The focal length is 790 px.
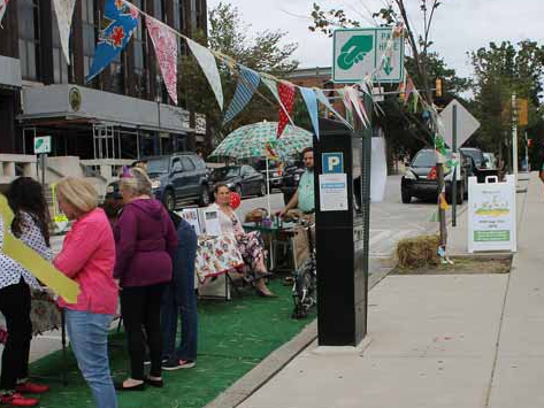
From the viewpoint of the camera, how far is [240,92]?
25.1 feet

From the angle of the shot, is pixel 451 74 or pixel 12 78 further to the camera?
pixel 451 74

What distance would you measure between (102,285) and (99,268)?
107 millimetres

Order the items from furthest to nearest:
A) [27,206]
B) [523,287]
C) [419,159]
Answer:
[419,159] → [523,287] → [27,206]

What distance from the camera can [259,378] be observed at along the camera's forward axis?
6.23 metres

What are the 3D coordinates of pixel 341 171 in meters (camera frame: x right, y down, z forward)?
(0.61, -0.28, 6.96)

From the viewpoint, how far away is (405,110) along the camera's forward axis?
14.4 meters

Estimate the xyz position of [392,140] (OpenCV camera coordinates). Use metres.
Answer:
(10.42, -5.45, 68.06)

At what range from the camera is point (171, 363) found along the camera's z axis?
6809mm

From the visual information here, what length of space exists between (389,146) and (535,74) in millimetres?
25287

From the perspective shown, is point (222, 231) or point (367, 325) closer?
point (367, 325)

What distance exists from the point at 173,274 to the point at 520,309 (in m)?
3.90

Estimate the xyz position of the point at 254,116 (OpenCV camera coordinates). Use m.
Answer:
(-0.90, -4.65, 42.32)

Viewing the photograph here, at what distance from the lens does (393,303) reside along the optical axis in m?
9.21

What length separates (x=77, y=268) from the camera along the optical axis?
477 cm

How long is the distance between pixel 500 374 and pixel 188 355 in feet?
8.69

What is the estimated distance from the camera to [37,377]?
6.68 metres

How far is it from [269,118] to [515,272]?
110 feet

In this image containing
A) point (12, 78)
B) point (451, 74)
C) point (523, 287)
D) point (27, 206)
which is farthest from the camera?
point (451, 74)

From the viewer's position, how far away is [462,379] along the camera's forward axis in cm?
587

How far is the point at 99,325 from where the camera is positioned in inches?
191

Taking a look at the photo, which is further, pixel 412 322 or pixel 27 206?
pixel 412 322

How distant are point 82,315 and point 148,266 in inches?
44.5
